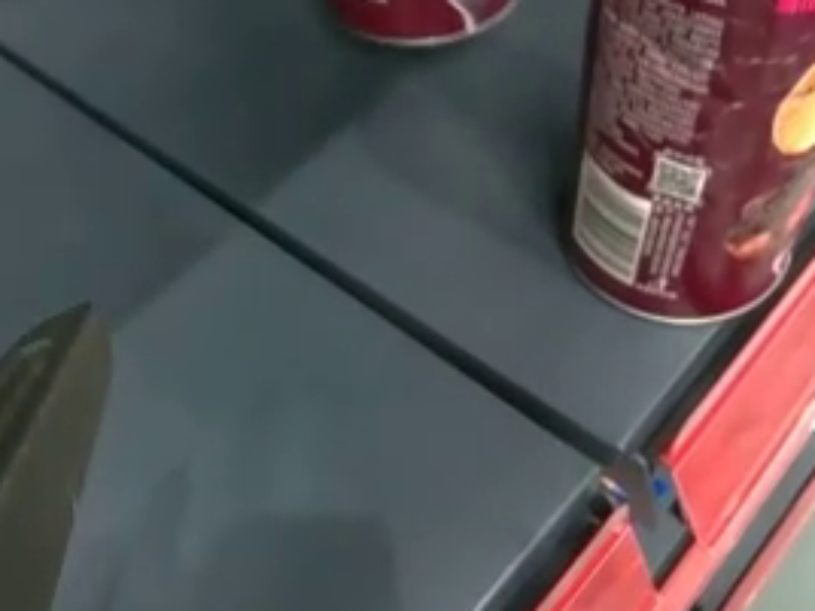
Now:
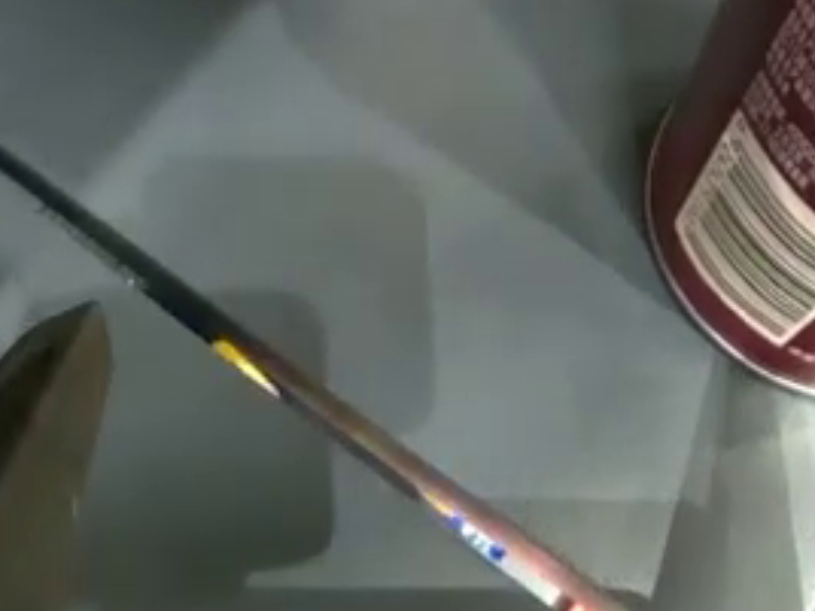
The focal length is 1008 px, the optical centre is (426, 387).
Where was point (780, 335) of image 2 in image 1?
[629, 277]
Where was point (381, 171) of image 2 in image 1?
[416, 216]
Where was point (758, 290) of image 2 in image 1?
[612, 248]
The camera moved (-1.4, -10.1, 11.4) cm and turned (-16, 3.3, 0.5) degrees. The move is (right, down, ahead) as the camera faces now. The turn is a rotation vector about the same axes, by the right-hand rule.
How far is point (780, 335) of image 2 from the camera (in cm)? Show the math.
Match in image 1: (629, 277)
Lens distortion: small
With the camera's turn undone = (629, 277) rotated by (16, -3.3, -0.5) degrees = (579, -24)
Disparity in y = -24 - 335 = -359 px
Pixels from centre = -24 - 387 = -411 px
Depth = (focal length * move down - pixels from centre * move ahead) / disparity = (1008 * (-10.1) - (-411) * 11.4) / (-359) = (-10180.8 - (-4685.4)) / (-359) = -5495.4 / (-359) = 15.3 cm
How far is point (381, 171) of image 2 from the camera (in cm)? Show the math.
Match in image 1: (416, 216)
Lens distortion: small
With the camera's turn undone = (416, 216) rotated by (16, -3.3, -0.5) degrees = (351, -97)
Disparity in y = -97 - 171 = -268 px
Pixels from centre = -97 - 387 = -484 px
Depth = (focal length * move down - pixels from centre * move ahead) / disparity = (1008 * (-10.1) - (-484) * 11.4) / (-268) = (-10180.8 - (-5517.6)) / (-268) = -4663.2 / (-268) = 17.4 cm
